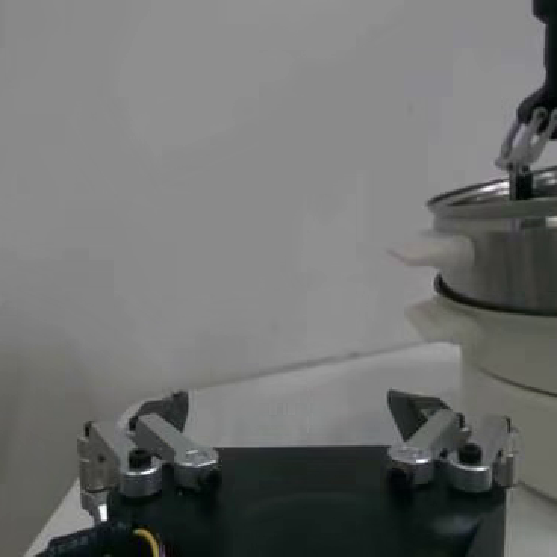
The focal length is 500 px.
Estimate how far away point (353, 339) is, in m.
0.726
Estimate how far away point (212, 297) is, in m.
0.721
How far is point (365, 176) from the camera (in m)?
0.675
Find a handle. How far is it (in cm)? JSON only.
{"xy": [442, 250], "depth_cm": 35.3}
